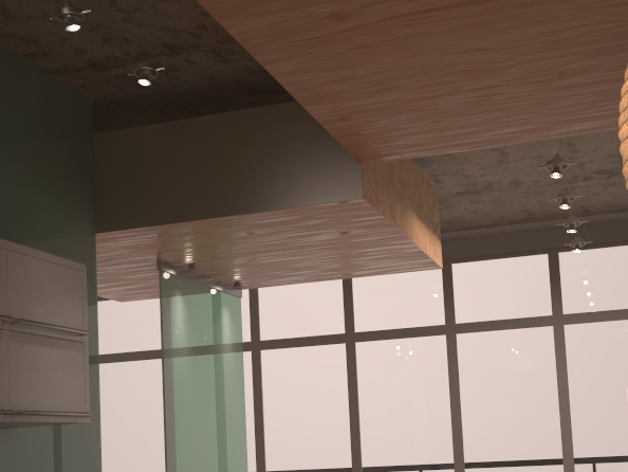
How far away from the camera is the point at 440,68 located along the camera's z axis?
3.69 meters

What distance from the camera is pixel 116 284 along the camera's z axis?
6834 mm

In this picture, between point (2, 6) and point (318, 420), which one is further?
point (318, 420)

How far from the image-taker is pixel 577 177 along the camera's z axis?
7491 mm

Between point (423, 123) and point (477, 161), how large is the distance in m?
2.76

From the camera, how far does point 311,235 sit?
5.59 metres

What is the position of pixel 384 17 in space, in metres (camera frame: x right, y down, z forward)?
(0.24, -0.73, 3.26)

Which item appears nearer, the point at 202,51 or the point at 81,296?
the point at 81,296

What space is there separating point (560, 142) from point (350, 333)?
342 cm

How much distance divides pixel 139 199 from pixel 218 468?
223cm

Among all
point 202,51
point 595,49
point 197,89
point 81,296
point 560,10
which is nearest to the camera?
point 560,10

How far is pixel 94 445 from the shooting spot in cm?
498

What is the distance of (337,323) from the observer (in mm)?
9378

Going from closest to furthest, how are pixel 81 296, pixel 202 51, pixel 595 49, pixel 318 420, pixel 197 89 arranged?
1. pixel 595 49
2. pixel 81 296
3. pixel 202 51
4. pixel 197 89
5. pixel 318 420

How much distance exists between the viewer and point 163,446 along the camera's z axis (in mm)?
9726

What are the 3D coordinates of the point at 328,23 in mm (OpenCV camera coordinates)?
(51, -712, 3286)

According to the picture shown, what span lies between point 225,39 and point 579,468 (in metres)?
5.51

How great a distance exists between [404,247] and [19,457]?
277 centimetres

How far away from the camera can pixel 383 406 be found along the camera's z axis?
9.05 m

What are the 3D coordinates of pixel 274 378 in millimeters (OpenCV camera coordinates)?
(-408, 1453, 9475)

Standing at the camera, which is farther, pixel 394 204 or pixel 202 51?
pixel 394 204

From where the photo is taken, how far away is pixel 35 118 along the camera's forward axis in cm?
491

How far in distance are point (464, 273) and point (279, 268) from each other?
3.05 meters
